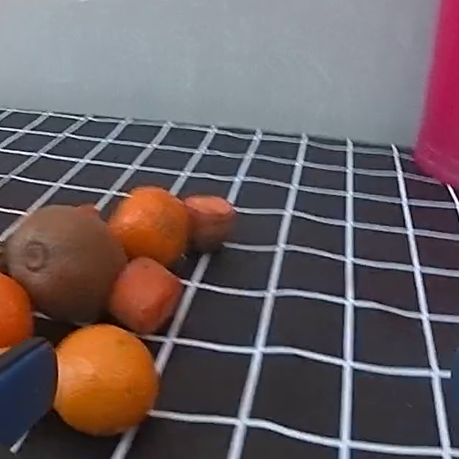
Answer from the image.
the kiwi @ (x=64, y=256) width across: 4.6 cm.
